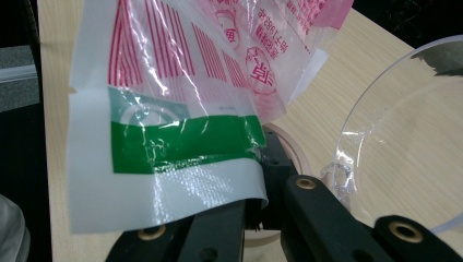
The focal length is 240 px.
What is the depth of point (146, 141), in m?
0.068
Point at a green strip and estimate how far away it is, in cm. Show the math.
Pixel: (187, 143)
Edges: (186, 120), (189, 166)
Size in pixels = sqrt((189 - 186)**2 + (166 - 120)**2) = 46 px
Actual size ~ 1.4 cm
Depth = focal length * actual size / size in pixels = 240 * 1.4 / 46 = 7.3 cm
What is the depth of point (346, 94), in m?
0.332
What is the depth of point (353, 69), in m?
0.374
